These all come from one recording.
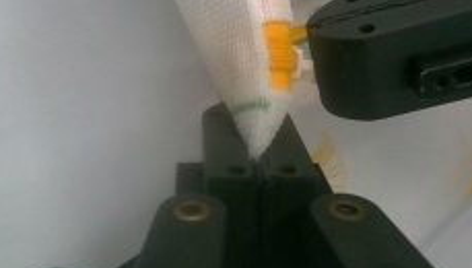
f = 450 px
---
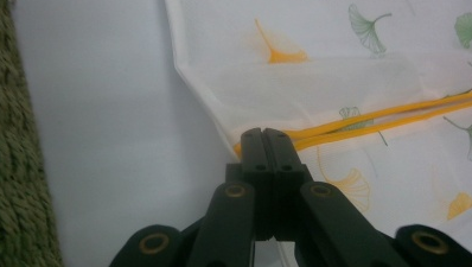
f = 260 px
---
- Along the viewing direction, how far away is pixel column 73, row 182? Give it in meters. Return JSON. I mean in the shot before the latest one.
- {"value_m": 0.137}
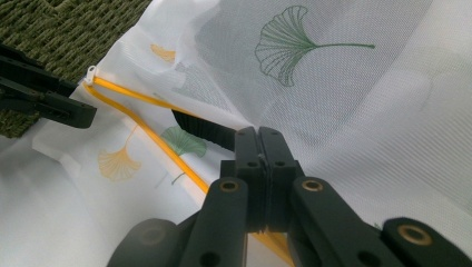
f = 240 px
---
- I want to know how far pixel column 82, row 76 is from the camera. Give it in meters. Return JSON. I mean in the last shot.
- {"value_m": 0.323}
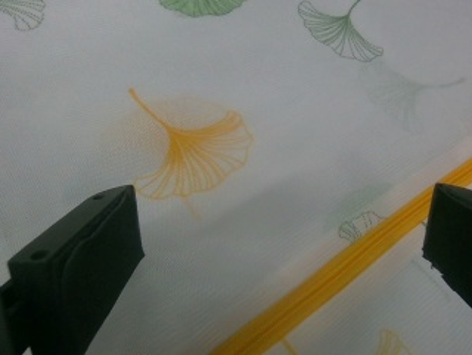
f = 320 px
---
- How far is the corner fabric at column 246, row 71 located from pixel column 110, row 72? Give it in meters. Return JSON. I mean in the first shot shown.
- {"value_m": 0.066}
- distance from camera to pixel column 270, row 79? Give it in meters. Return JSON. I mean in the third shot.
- {"value_m": 0.219}
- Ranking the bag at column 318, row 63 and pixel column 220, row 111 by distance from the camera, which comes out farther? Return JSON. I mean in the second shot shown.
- {"value": "bag at column 318, row 63"}
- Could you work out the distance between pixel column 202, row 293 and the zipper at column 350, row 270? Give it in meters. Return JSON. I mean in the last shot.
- {"value_m": 0.063}
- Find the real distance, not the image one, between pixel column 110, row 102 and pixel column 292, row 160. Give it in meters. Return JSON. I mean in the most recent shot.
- {"value_m": 0.086}
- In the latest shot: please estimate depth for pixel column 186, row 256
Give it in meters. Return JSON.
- {"value_m": 0.126}
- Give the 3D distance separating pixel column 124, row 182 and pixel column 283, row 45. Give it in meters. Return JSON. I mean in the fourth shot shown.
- {"value_m": 0.111}
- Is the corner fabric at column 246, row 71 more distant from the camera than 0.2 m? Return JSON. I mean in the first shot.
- {"value": false}
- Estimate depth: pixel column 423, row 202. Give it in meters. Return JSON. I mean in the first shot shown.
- {"value_m": 0.218}
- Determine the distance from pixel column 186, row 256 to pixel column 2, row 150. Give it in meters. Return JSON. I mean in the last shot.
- {"value_m": 0.083}
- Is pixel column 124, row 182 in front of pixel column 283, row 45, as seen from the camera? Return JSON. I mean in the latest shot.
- {"value": true}
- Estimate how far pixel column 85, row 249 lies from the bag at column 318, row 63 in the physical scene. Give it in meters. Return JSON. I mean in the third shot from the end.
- {"value_m": 0.207}
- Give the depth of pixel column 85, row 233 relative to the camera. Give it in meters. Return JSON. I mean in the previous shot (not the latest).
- {"value_m": 0.208}
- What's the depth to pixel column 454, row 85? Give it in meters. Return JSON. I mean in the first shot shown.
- {"value_m": 0.105}
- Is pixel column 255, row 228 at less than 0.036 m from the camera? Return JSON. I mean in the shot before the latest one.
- {"value": false}
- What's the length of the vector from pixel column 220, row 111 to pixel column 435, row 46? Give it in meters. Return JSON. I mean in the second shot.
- {"value_m": 0.261}
